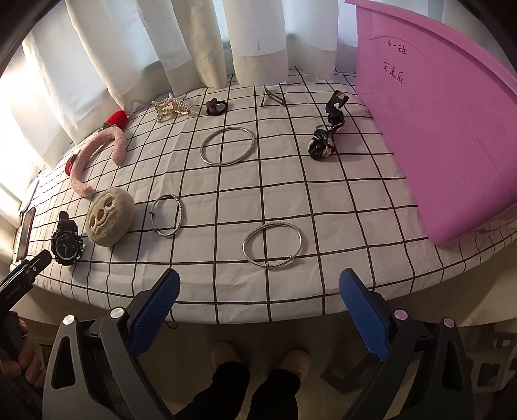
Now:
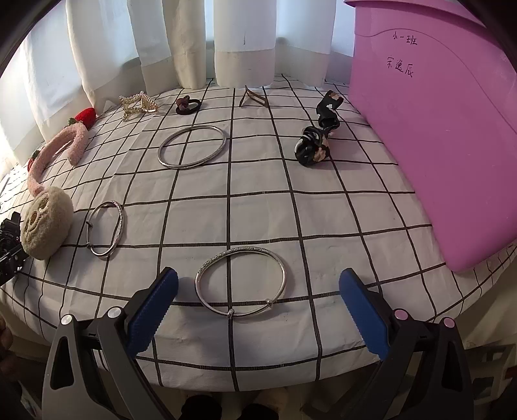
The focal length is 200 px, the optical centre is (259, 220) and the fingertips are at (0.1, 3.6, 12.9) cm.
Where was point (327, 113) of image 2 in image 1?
[334, 112]
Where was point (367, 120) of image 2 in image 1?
[370, 113]
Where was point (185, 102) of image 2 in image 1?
[214, 104]
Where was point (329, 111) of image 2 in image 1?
[336, 110]
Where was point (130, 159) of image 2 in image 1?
[177, 158]
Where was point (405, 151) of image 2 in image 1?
[398, 145]
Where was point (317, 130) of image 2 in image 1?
[324, 132]
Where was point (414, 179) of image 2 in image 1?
[405, 168]
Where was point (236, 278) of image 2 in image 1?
[269, 243]
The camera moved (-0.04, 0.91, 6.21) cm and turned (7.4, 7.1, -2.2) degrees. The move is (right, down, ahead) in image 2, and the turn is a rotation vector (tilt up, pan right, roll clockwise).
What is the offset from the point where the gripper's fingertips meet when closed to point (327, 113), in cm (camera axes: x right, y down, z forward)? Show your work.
Same point in image 1: (334, 112)
Lens distortion: too large to triangulate
Depth by eye ≈ 19.0 cm
Right of the camera ≈ 7.5 cm
Down from the camera ≈ -11.9 cm
From the fingertips = (right, down, depth) − fingertips = (7.5, -11.9, 19.0) − (0.1, 3.6, 12.9) = (7.4, -15.5, 6.1) cm
Between the fingers? no
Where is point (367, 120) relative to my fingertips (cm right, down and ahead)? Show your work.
Same point in image 1: (370, 113)
Lens distortion: too large to triangulate
Depth by eye ≈ 21.4 cm
Right of the camera ≈ 14.4 cm
Down from the camera ≈ -13.4 cm
From the fingertips = (right, down, depth) − fingertips = (14.4, -13.4, 21.4) − (0.1, 3.6, 12.9) = (14.3, -17.0, 8.5) cm
Between the fingers? no
